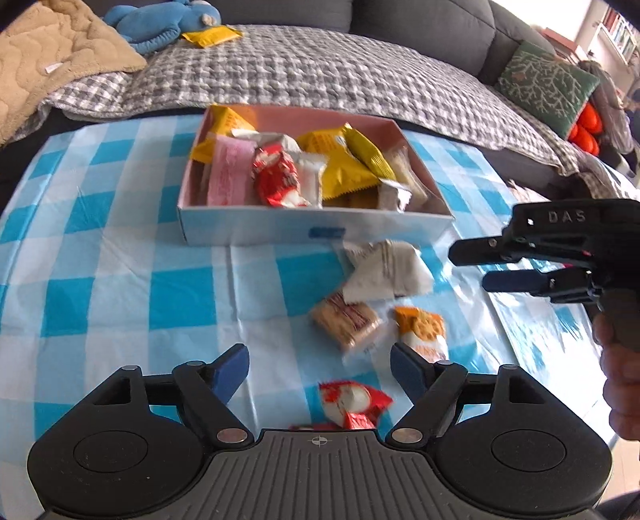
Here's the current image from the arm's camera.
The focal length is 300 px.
1. The spot at pixel 363,299 — depth in meters?
0.217 meters
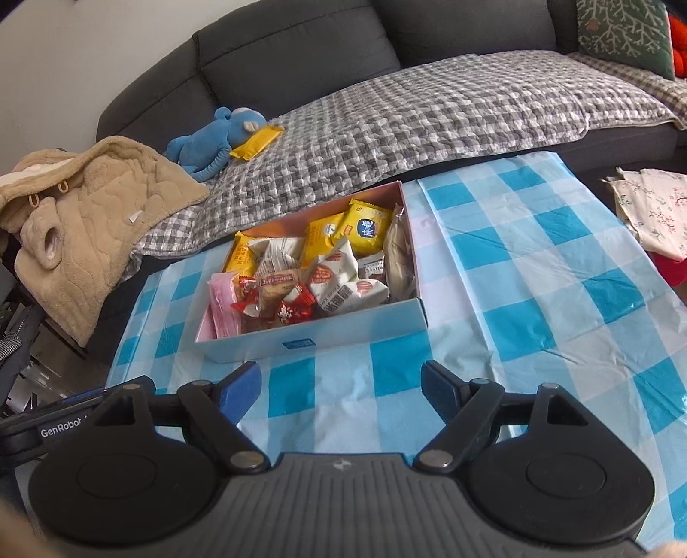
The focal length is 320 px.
2. The spot at pixel 241,251 — depth in meters?
0.404 meters
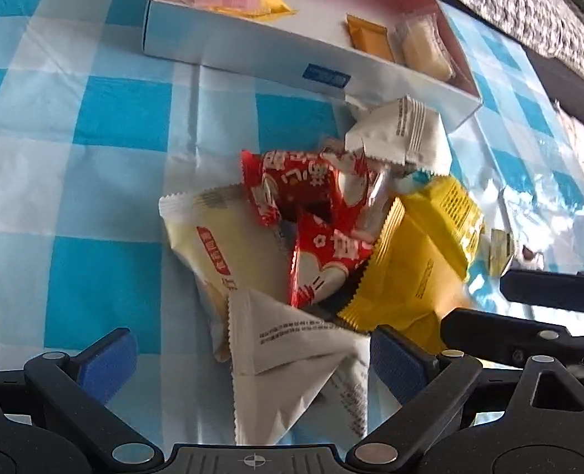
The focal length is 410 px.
3. The spot at pixel 317,226 — depth in meters?
0.198 meters
